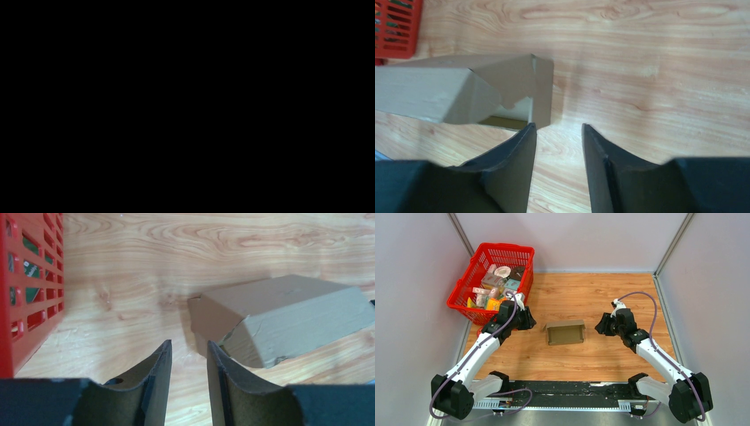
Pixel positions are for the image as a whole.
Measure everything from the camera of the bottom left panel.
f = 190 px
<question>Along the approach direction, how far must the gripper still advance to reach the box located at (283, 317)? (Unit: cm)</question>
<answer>4.2 cm.</answer>
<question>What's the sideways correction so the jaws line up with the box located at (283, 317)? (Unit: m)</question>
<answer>Right: 0.093 m.</answer>
